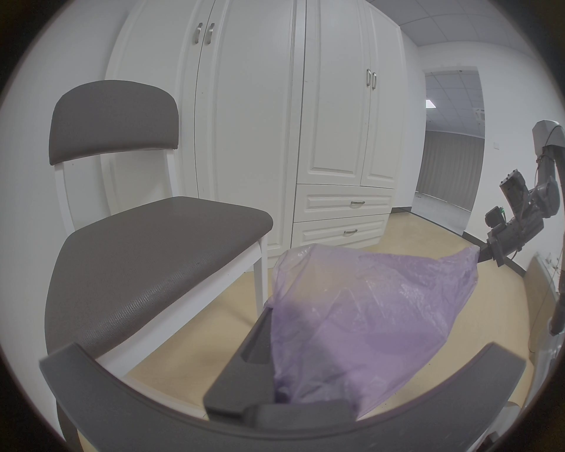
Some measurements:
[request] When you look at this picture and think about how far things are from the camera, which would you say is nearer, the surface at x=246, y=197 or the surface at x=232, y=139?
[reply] In the comparison between the surface at x=246, y=197 and the surface at x=232, y=139, the closer to the camera is the surface at x=232, y=139.
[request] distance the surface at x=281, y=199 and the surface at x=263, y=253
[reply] The distance of the surface at x=281, y=199 from the surface at x=263, y=253 is about 36.9 centimeters.
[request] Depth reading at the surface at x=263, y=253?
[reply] The surface at x=263, y=253 has a depth from the camera of 33.1 centimeters.
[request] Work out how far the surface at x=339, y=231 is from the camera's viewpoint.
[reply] The surface at x=339, y=231 sits 85.5 centimeters from the camera.
